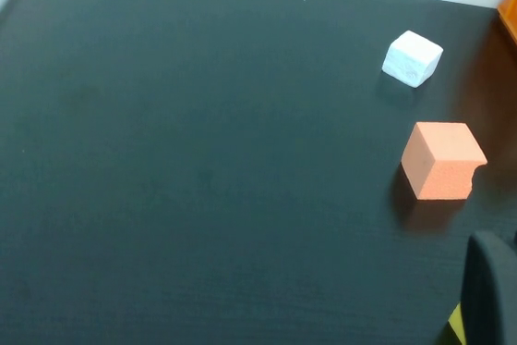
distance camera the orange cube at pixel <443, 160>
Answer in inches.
13.7 inches
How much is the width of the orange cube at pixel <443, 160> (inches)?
2.3 inches
